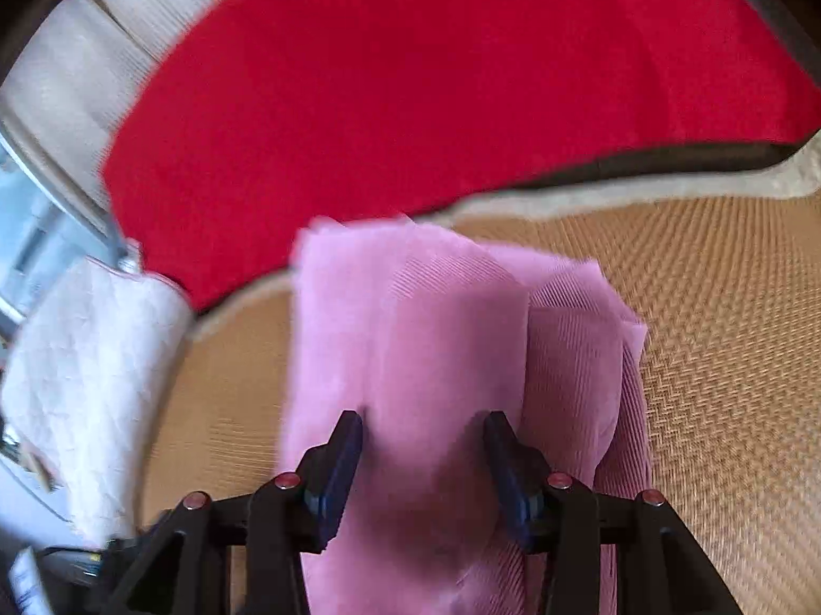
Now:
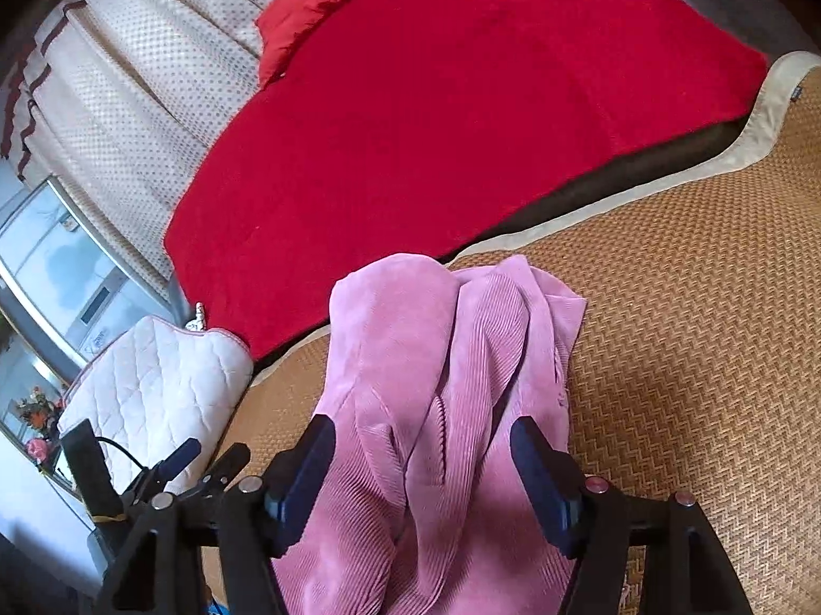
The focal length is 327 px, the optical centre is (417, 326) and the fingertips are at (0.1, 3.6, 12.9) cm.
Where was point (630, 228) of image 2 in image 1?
[679, 230]
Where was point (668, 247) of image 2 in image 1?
[720, 263]
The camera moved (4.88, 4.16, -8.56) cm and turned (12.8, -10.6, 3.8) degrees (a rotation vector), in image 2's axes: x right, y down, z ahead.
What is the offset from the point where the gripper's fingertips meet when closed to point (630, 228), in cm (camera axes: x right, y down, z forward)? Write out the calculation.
In image 1: (679, 230)
Lens distortion: too large to triangulate
Depth by eye ~ 25.2 cm
Right of the camera ~ 20.2 cm
Down from the camera ~ -9.3 cm
From the fingertips = (right, down, depth) - fingertips = (20.2, -9.3, 25.2) - (0.1, 3.6, 12.9) = (20.1, -12.9, 12.3) cm
Between the fingers? no
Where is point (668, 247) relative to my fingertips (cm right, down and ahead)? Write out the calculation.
In image 1: (720, 263)
Lens distortion: too large to triangulate
Depth by eye ~ 20.7 cm
Right of the camera ~ 20.9 cm
Down from the camera ~ -6.6 cm
From the fingertips = (right, down, depth) - fingertips = (20.9, -6.6, 20.7) - (0.1, 3.6, 12.9) = (20.8, -10.2, 7.8) cm
Between the fingers? no
